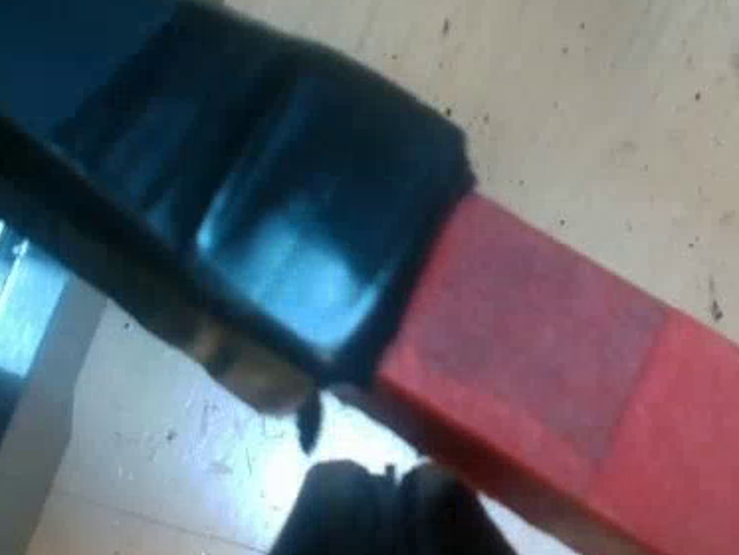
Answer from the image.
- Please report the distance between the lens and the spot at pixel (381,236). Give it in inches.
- 3.8 in
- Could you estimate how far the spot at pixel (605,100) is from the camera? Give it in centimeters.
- 32.9 cm
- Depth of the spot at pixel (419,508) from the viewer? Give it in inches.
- 4.1 in
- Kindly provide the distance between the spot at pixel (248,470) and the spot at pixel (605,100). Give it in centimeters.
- 14.0 cm
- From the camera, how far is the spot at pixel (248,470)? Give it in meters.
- 0.285 m
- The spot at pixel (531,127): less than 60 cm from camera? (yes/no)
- Yes
